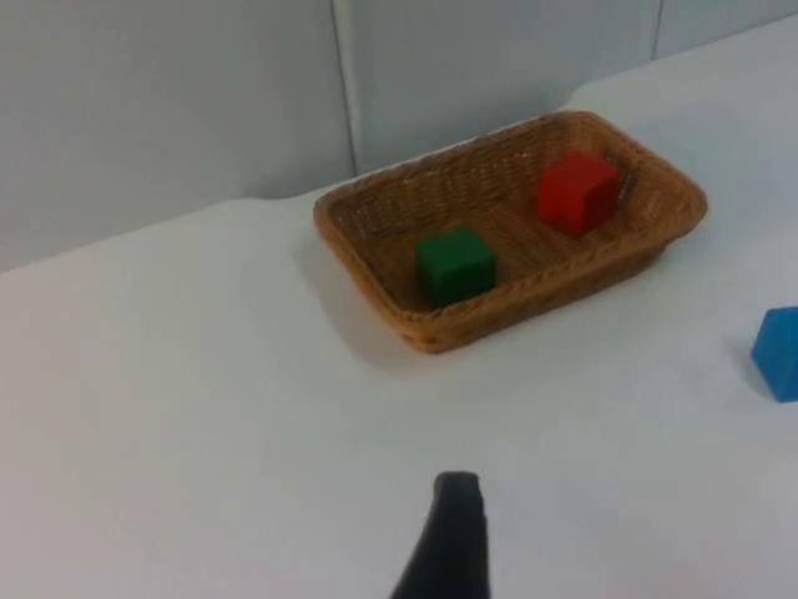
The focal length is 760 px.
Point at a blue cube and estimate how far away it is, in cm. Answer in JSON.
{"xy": [774, 355], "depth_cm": 54.6}
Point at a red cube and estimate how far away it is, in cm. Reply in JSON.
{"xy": [580, 186], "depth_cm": 65.0}
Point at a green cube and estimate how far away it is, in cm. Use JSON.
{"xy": [455, 262], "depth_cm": 58.9}
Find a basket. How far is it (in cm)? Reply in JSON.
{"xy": [478, 184], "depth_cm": 71.3}
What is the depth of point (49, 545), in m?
0.50
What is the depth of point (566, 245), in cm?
67.5
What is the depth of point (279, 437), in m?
0.56
